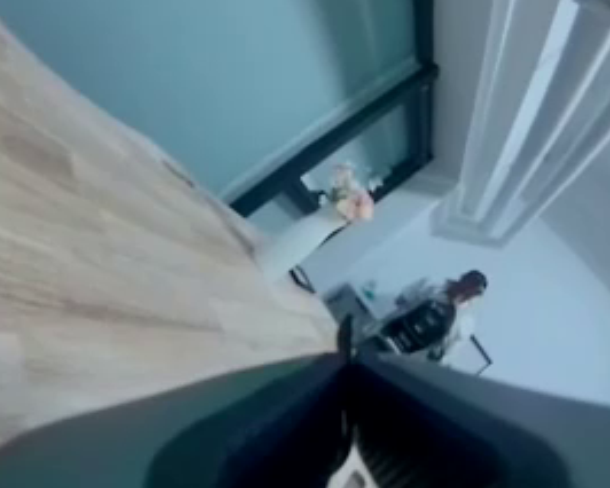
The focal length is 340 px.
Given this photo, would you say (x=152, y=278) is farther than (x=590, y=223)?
No

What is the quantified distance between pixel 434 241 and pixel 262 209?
212.7 centimetres

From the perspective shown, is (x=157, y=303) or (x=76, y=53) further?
(x=76, y=53)

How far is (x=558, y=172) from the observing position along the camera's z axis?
156.3 cm

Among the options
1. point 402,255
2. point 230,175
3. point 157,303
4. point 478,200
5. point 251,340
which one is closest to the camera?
point 157,303

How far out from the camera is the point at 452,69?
1.38 meters

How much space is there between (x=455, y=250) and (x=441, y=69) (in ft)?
7.21

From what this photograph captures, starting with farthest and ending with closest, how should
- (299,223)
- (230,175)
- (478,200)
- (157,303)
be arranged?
(478,200), (230,175), (299,223), (157,303)

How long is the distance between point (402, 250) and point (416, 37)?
1.98 m

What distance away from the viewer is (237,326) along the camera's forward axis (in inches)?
22.01

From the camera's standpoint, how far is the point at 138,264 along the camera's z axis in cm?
41.4

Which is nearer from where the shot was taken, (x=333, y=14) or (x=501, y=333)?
(x=333, y=14)

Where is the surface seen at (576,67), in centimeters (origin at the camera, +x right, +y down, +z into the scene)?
(99.2, -62.6, 94.6)

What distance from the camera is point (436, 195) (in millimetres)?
2448

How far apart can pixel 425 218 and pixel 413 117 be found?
0.94 meters

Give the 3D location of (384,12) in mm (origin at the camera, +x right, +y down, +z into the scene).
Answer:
(293, -890, 1136)

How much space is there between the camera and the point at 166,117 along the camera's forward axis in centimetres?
106.8

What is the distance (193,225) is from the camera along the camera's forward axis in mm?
673

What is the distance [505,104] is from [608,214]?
2.71 metres

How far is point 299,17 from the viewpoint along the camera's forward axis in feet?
3.25

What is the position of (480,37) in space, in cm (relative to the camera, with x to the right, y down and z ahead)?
(64.8, -76.2, 105.5)

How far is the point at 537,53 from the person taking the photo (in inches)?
41.74

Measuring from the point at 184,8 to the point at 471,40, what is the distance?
3.410 feet
